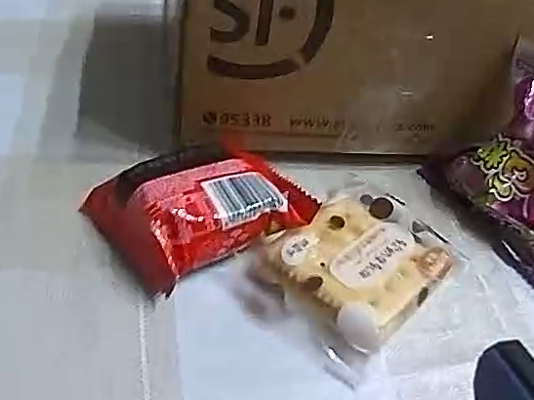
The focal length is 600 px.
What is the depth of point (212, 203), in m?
0.28
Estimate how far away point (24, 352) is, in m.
0.24
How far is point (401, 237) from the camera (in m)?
0.30
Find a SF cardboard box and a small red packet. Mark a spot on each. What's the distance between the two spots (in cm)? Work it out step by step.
SF cardboard box: at (329, 46), depth ≈ 31.2 cm
Small red packet: at (178, 213), depth ≈ 27.3 cm
Gap in the image plane ≈ 11.5 cm
Depth gap = 31.2 - 27.3 = 3.9 cm
Total distance = √(gap in the image plane² + depth gap²) = √(11.5² + 3.9²) = 12.1 cm
